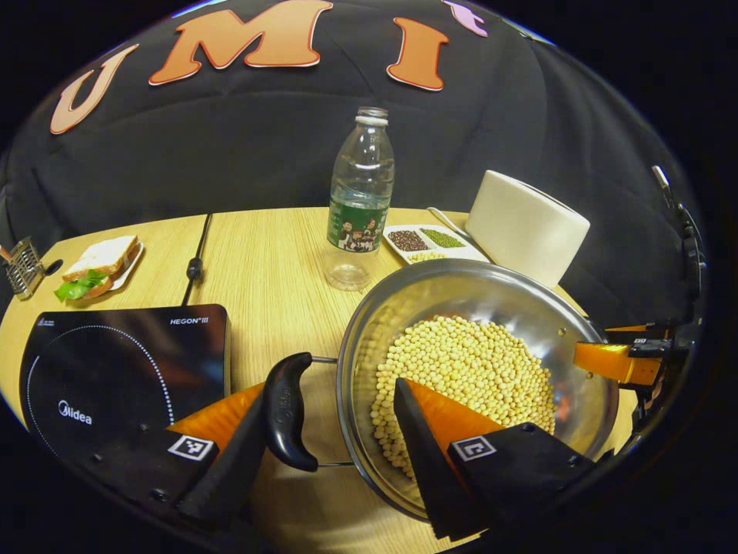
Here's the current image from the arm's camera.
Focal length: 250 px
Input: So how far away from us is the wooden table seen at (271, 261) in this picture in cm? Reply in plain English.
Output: I'd estimate 32.5 cm.
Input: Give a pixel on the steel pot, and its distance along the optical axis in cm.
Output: (456, 288), 23.9 cm
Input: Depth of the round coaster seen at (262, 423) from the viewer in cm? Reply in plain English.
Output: The camera can't see the round coaster from here.
